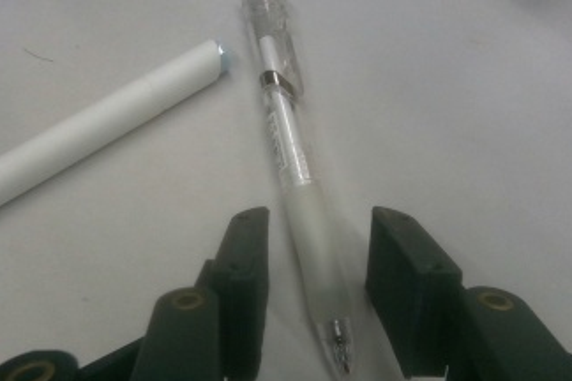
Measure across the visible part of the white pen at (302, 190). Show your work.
Physical size: about 1.1 cm
Edges: (284, 195), (320, 187)
Size in the image = sqrt((320 - 284)^2 + (195 - 187)^2) = 37 px
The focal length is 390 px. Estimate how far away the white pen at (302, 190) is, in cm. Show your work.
Distance from the camera = focal length * physical size / size in the image = 390 * 1.1 / 37 = 11.6 cm
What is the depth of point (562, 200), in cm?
11.9
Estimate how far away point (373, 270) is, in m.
0.098
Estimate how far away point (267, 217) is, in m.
0.107
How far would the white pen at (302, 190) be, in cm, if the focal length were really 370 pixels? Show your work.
Distance from the camera = focal length * physical size / size in the image = 370 * 1.1 / 37 = 11.0 cm
